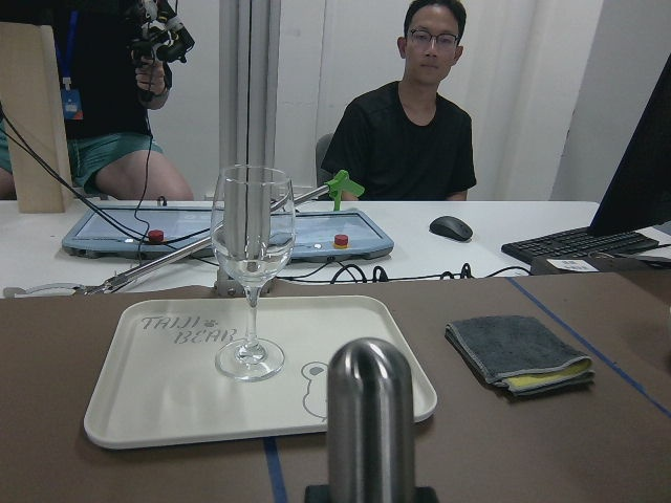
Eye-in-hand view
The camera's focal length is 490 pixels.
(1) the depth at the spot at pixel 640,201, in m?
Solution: About 0.869m from the camera.
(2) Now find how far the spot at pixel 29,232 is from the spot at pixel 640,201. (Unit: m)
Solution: It's about 1.193m.
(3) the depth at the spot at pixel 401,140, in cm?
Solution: I'd estimate 157.2cm.
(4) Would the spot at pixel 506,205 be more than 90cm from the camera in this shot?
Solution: yes
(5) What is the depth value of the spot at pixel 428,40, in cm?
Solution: 145.8cm, roughly.
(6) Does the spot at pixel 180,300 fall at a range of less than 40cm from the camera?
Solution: no
